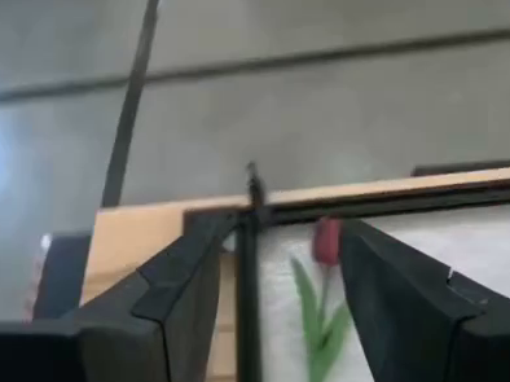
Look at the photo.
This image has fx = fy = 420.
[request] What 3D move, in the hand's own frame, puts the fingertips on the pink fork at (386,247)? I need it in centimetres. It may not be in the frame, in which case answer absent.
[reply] absent
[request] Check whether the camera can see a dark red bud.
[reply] yes
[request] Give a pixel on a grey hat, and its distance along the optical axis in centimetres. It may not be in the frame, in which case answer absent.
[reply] absent
